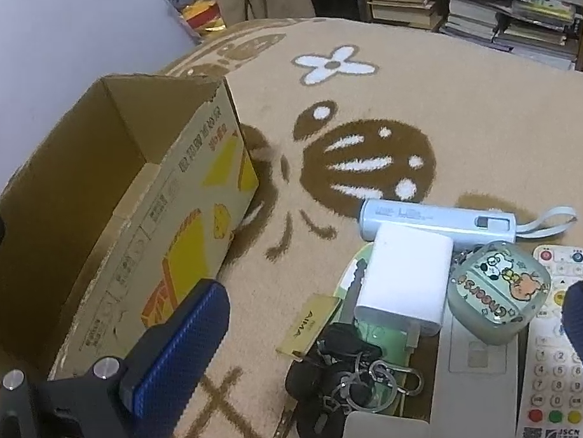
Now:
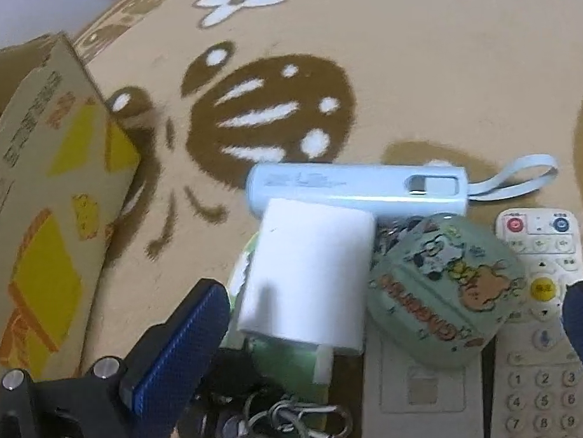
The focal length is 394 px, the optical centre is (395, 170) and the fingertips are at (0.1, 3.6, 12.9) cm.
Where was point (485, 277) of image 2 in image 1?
[526, 280]
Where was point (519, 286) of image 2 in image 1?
[547, 290]
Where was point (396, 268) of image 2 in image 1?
[469, 271]
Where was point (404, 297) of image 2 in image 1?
[473, 289]
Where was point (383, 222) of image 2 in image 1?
[457, 246]
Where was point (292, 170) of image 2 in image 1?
[394, 205]
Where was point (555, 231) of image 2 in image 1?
[573, 261]
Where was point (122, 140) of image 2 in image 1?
[249, 167]
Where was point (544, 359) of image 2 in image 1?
[561, 343]
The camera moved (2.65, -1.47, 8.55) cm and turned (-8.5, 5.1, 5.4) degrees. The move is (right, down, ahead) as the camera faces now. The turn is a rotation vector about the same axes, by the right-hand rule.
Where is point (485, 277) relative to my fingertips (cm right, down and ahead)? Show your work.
In image 1: (526, 280)
Lens distortion: too large to triangulate
Estimated depth ≈ 14.1 cm
Right of the camera ≈ 3.4 cm
Down from the camera ≈ 4.0 cm
From the fingertips = (right, down, depth) − fingertips = (3.4, 4.0, 14.1) − (0.1, 3.6, 12.9) = (3.3, 0.4, 1.2) cm
Between the fingers? maybe
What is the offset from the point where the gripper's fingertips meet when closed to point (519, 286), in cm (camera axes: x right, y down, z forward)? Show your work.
In image 1: (547, 290)
Lens distortion: too large to triangulate
Estimated depth ≈ 13.9 cm
Right of the camera ≈ 4.7 cm
Down from the camera ≈ 4.4 cm
From the fingertips = (right, down, depth) − fingertips = (4.7, 4.4, 13.9) − (0.1, 3.6, 12.9) = (4.6, 0.8, 1.0) cm
Between the fingers? maybe
